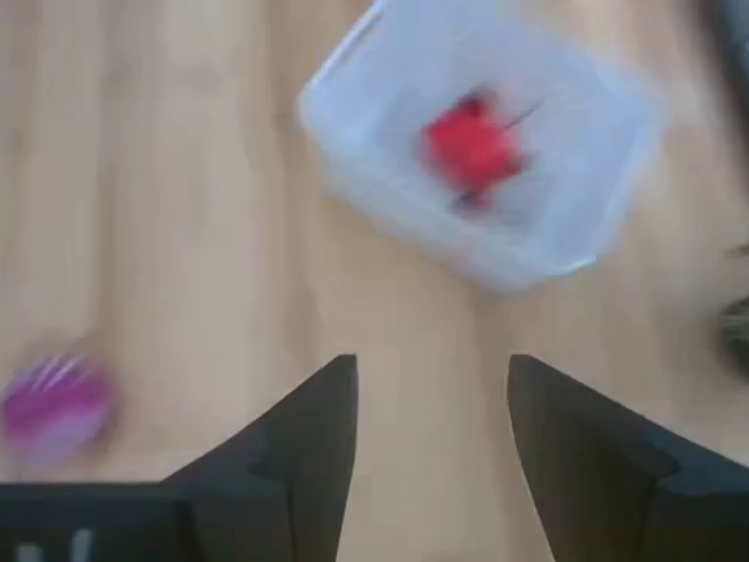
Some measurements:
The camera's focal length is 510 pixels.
pick one, left or right: which side of the toy is the basket seen at column 429, row 49 on in the picture?
A. right
B. left
A.
If the robot picked up the toy, which way would it have to carry it in the image to reach the basket seen at column 429, row 49, down or up?
A. down
B. up
B.
